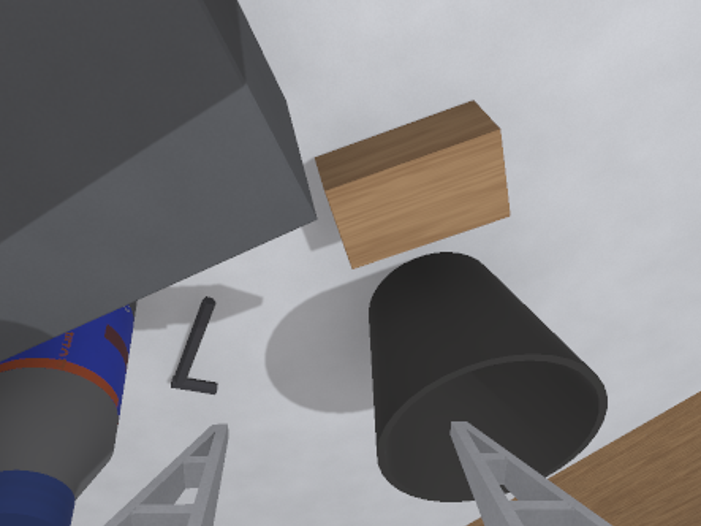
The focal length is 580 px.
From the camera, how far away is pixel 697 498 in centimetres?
204.2

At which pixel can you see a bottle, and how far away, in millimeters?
[38,441], 160 millimeters

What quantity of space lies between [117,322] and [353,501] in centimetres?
22.3

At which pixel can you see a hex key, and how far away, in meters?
(192, 350), 0.260 meters

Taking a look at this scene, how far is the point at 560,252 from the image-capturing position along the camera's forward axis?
273 mm

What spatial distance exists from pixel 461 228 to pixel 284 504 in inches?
9.01

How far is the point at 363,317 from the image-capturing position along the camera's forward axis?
10.81 inches

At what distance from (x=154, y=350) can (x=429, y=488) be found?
0.445 feet

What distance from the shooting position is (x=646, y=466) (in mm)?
1857

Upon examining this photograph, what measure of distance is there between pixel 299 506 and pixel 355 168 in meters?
0.245

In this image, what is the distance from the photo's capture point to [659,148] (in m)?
0.248

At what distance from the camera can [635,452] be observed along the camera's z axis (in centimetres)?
179.5

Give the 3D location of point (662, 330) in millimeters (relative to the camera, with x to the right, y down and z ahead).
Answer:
(162, 36, 319)

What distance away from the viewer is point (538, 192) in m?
0.250

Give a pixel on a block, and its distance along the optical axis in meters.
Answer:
(416,184), 0.205 meters

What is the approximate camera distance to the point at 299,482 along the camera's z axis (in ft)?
1.136

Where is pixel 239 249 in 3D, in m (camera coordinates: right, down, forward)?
(-0.028, -0.003, 0.144)

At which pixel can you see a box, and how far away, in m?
(13, 133), 0.116 m

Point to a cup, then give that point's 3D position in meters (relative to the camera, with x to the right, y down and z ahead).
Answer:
[450,338], at (0.034, 0.026, 0.206)
